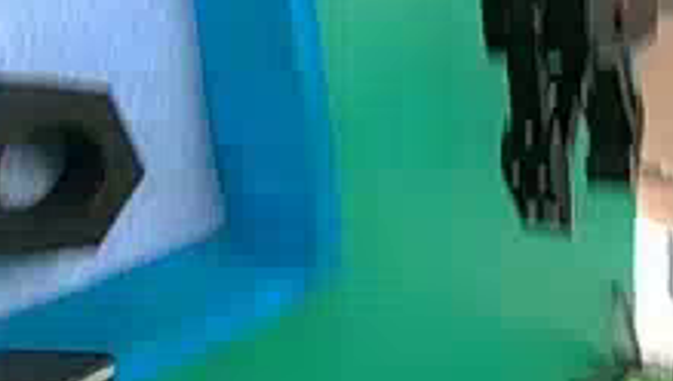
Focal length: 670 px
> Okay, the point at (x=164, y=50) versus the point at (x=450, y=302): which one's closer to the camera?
point at (x=164, y=50)
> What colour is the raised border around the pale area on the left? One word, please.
Blue
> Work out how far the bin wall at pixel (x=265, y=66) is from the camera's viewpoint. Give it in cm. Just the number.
40.6
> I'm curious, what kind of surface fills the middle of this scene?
A smooth green surface
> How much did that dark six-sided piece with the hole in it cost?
I can't tell what it cost from a photo.
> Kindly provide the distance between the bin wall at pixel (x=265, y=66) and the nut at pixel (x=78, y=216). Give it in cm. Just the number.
13.4
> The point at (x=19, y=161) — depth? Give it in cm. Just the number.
37.9
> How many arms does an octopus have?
An octopus has eight arms.
